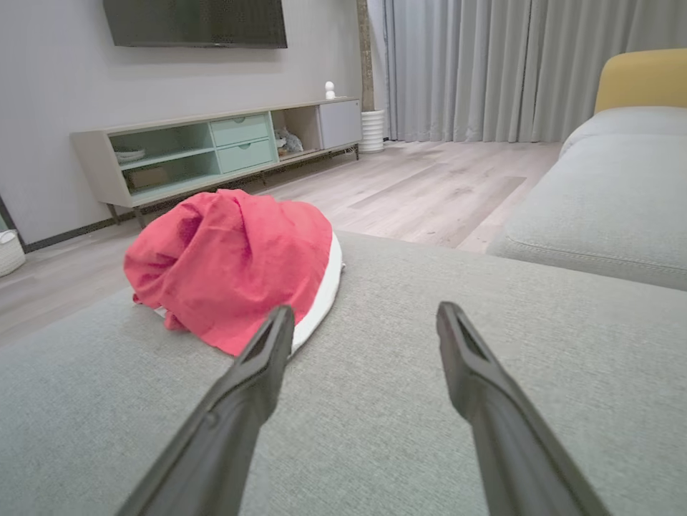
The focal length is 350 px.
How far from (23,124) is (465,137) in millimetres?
3403

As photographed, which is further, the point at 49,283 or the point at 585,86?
the point at 585,86

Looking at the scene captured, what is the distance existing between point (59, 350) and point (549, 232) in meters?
0.649

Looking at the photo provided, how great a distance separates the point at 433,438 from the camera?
0.195 meters

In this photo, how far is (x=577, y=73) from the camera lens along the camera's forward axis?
2.923 m

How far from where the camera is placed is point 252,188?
8.497ft

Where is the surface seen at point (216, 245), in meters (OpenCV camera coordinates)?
(-0.113, -0.010, 0.323)

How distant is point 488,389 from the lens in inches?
2.90

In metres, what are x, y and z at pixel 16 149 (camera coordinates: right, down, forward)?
(-1.550, -0.513, 1.734)

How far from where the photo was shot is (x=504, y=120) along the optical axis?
3377 millimetres

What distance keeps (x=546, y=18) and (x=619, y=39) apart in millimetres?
589

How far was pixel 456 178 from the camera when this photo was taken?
7.548 feet

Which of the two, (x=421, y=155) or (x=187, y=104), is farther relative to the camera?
(x=421, y=155)

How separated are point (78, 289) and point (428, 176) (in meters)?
2.006

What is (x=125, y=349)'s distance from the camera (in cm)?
33.0

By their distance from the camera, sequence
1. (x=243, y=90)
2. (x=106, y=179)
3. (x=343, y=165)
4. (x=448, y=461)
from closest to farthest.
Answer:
(x=448, y=461) < (x=106, y=179) < (x=243, y=90) < (x=343, y=165)

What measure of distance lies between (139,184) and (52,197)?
407mm

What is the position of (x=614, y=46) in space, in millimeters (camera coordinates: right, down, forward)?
(2112, -1657, 2718)

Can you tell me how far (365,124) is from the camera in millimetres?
3343

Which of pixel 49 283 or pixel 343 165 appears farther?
pixel 343 165

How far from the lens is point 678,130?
128.4 cm

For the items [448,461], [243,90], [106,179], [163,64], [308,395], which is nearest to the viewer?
[448,461]

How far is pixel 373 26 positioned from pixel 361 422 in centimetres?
414.8
